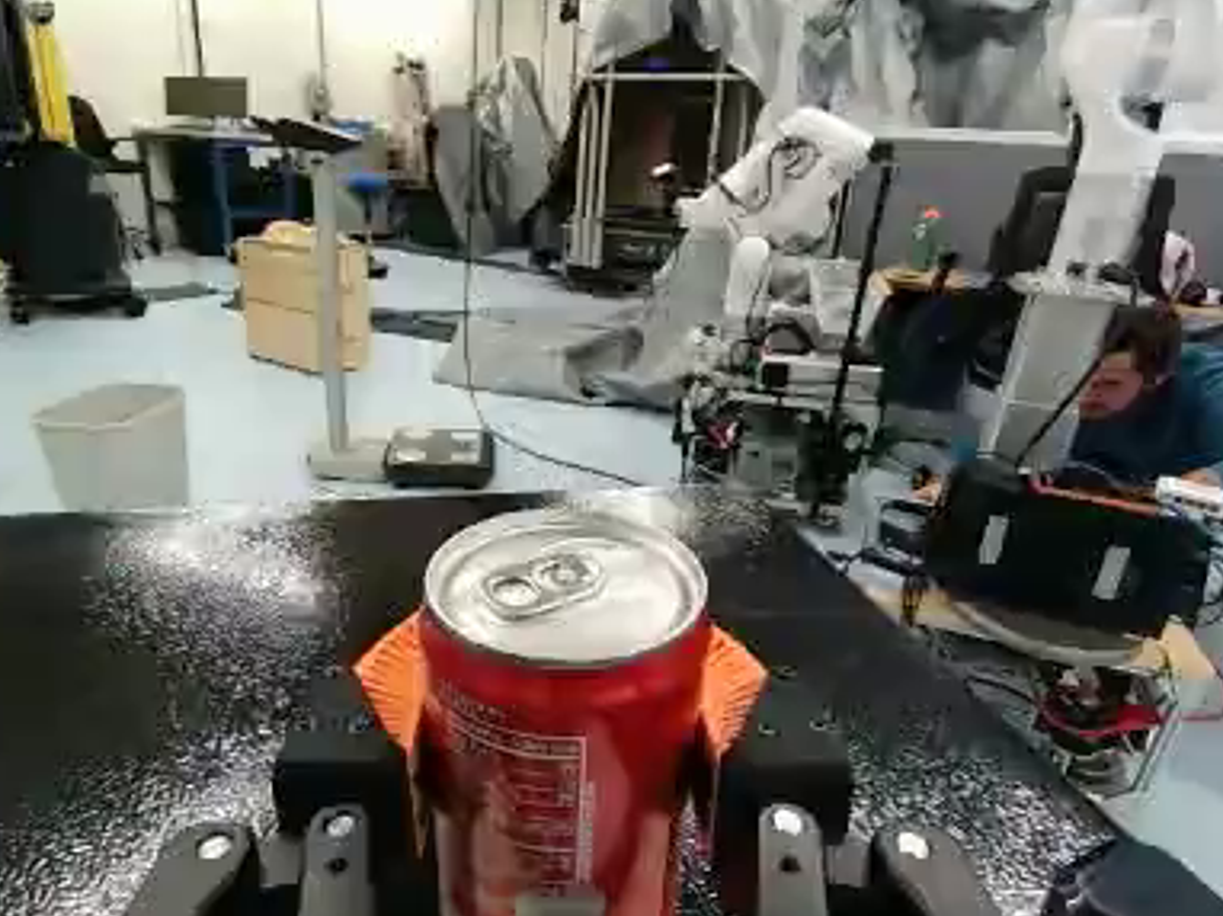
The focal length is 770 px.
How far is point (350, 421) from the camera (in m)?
2.999
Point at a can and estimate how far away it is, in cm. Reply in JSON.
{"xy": [593, 802], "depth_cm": 15.0}
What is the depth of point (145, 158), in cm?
628.2
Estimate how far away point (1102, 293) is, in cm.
127.2
